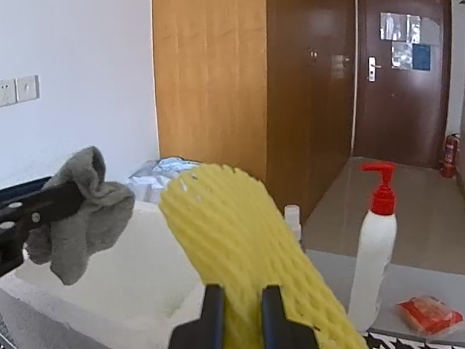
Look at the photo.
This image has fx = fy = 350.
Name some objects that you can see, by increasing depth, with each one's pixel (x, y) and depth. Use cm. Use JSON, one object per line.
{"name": "white pump bottle", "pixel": [377, 237], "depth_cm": 33.5}
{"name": "red plastic packet", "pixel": [428, 315], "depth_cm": 36.3}
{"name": "red fire extinguisher", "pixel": [447, 171], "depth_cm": 310.8}

